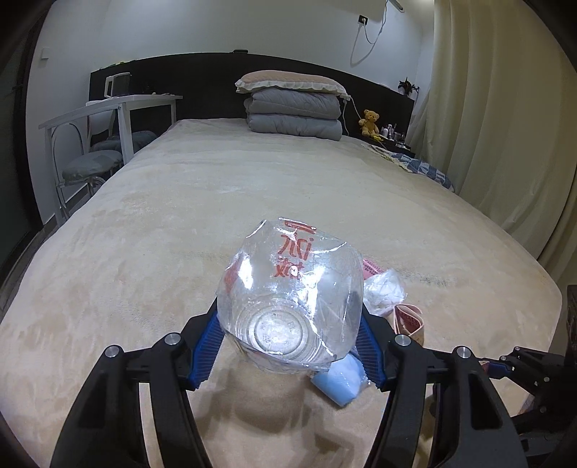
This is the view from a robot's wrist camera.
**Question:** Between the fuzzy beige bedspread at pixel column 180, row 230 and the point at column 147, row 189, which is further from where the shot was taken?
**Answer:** point at column 147, row 189

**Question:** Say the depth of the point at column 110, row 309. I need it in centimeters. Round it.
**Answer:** 17

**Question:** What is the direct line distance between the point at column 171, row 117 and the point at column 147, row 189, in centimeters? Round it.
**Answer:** 143

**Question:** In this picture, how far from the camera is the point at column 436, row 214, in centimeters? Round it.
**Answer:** 54

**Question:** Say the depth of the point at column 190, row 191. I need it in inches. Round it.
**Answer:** 16

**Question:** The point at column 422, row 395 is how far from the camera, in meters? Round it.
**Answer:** 0.04

